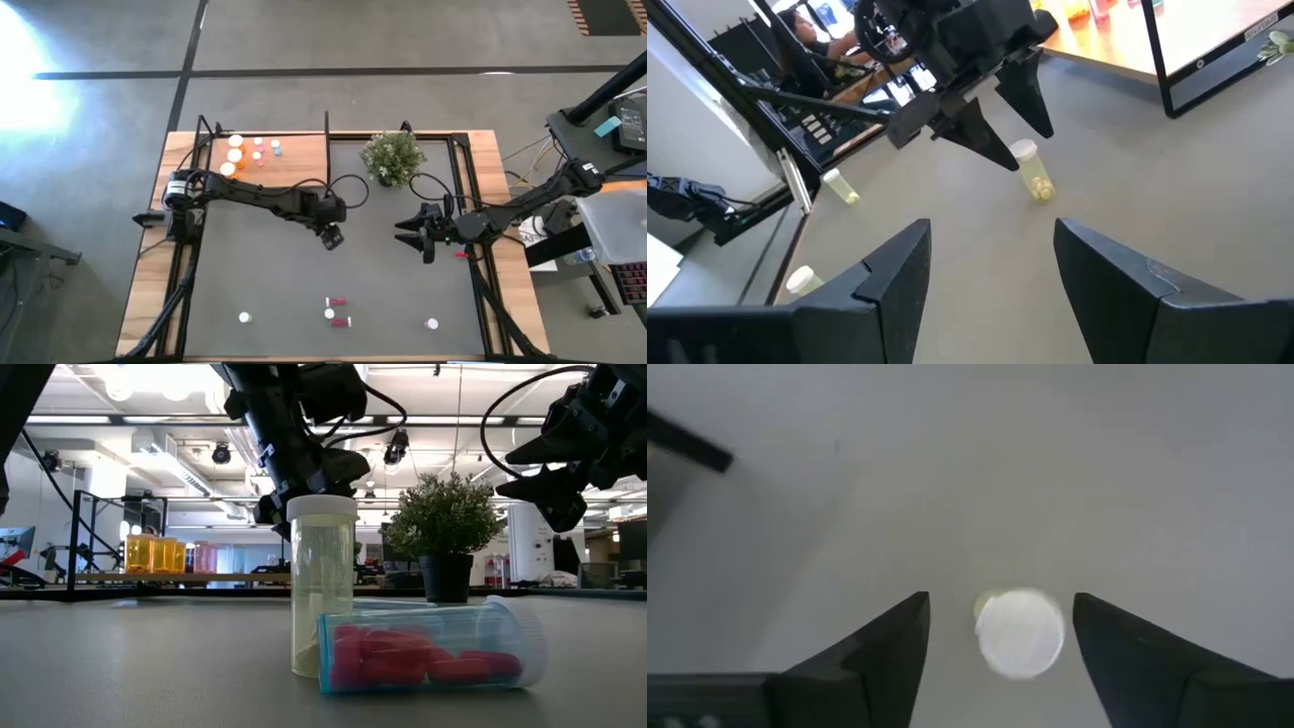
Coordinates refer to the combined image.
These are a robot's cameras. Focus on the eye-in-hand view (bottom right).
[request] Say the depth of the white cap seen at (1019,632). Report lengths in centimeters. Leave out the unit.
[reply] 10.1
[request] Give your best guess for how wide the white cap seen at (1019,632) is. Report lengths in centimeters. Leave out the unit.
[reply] 2.7
